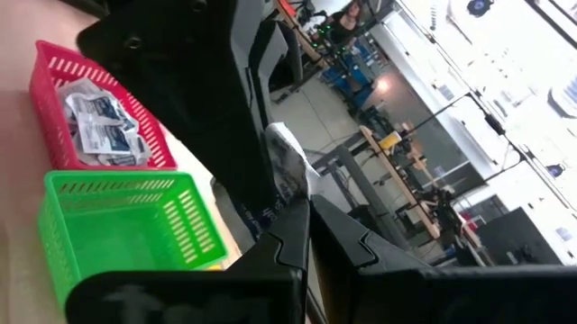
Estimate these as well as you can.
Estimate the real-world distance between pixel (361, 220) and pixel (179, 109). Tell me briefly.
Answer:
About 2.70m, straight-line.
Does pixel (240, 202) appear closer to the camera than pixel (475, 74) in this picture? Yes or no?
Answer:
Yes
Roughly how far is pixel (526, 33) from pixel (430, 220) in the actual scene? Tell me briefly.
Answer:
About 2.38m, straight-line.
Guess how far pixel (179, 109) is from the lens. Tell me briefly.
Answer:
About 0.10m from the camera.
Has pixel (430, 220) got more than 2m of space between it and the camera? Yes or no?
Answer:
Yes
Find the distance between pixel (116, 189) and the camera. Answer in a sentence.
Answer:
That's 0.29m.
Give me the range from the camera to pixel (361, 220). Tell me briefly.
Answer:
About 2.65m.
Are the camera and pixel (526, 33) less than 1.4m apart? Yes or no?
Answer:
No
